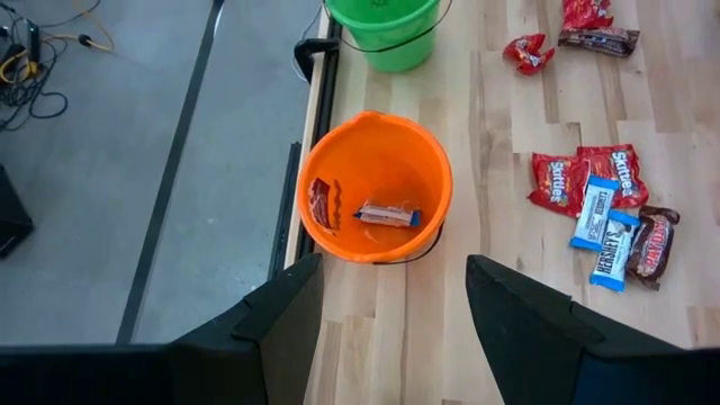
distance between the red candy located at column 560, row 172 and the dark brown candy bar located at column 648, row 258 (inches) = 5.3
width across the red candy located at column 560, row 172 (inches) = 2.2
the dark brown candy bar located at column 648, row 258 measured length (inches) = 3.5
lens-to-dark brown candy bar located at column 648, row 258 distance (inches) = 16.1
